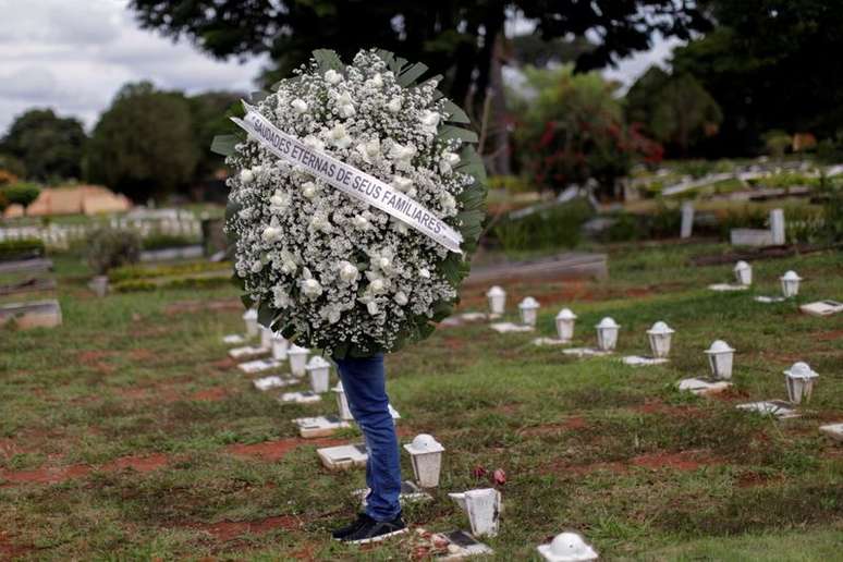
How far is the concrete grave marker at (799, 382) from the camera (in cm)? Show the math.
Edges: (801, 361), (801, 404)
True size parallel to the image plane ≈ 27.8 cm
Size in the image = 404 - 361 = 43 px
Focal length ≈ 1000 px
Depth = focal length · true size / size in the image = 1000 · 27.8 / 43 = 646.5 cm
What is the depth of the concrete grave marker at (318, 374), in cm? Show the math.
Edges: (317, 355), (317, 394)
True size parallel to the image plane ≈ 31.4 cm
Size in the image = 394 - 355 = 39 px
Depth = focal length · true size / size in the image = 1000 · 31.4 / 39 = 805.1 cm
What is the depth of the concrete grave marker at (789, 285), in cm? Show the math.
Edges: (790, 270), (790, 297)
True size parallel to the image plane ≈ 29.0 cm
Size in the image = 297 - 270 = 27 px
Depth = focal length · true size / size in the image = 1000 · 29.0 / 27 = 1074.1 cm
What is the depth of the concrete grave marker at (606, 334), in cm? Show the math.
Edges: (607, 316), (607, 352)
True size parallel to the image plane ≈ 32.0 cm
Size in the image = 352 - 316 = 36 px
Depth = focal length · true size / size in the image = 1000 · 32.0 / 36 = 888.9 cm
